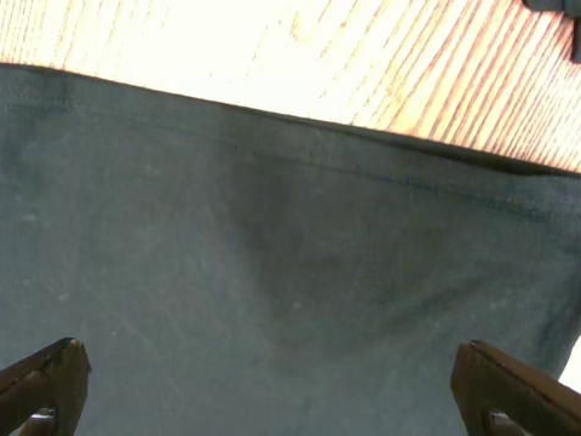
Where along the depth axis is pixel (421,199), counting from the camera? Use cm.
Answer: 19.2 cm
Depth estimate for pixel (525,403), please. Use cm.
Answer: 7.2 cm
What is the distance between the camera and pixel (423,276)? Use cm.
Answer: 19.8 cm
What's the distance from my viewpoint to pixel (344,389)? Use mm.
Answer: 214 mm
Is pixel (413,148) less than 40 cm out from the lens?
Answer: yes
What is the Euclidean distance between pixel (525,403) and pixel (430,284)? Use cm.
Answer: 12.9 cm
